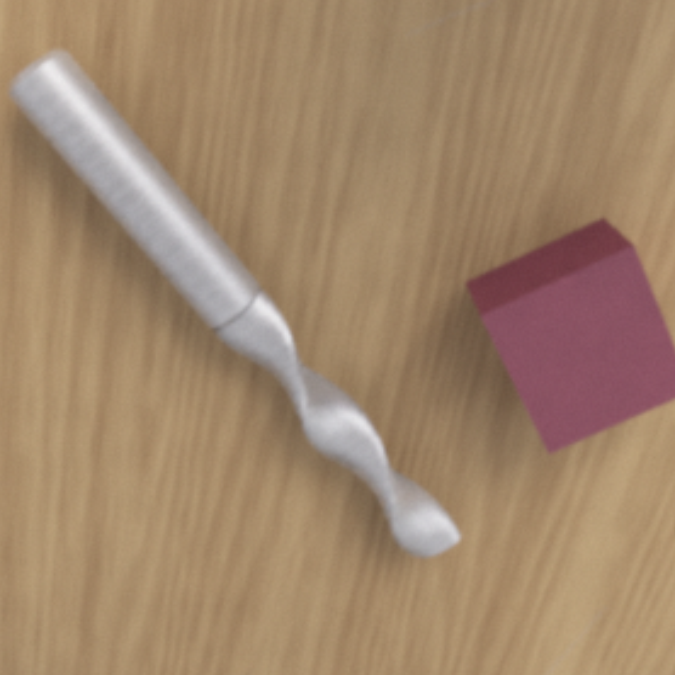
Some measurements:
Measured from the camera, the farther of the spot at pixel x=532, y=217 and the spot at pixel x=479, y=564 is the spot at pixel x=479, y=564.
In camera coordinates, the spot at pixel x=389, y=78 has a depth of 134 mm.
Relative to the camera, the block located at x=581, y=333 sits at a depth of 142 mm.
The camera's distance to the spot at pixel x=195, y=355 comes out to 158 mm.
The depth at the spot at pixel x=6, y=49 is 130 mm.
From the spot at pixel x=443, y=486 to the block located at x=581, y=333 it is 50 mm.
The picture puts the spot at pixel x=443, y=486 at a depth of 174 mm.
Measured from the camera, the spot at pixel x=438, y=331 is 157 mm away.
